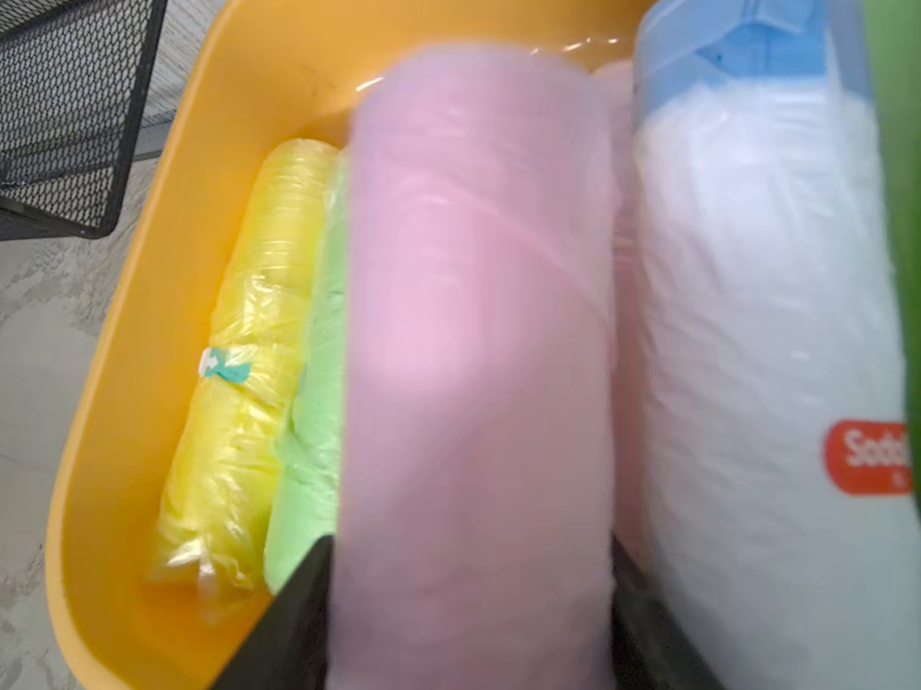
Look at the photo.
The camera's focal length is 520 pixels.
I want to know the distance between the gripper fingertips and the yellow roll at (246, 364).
Close to 118 mm.

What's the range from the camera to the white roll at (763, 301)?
Roughly 83 mm from the viewpoint.

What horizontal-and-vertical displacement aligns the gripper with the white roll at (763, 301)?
Needs 48 mm right and 48 mm up to point at the white roll at (763, 301).

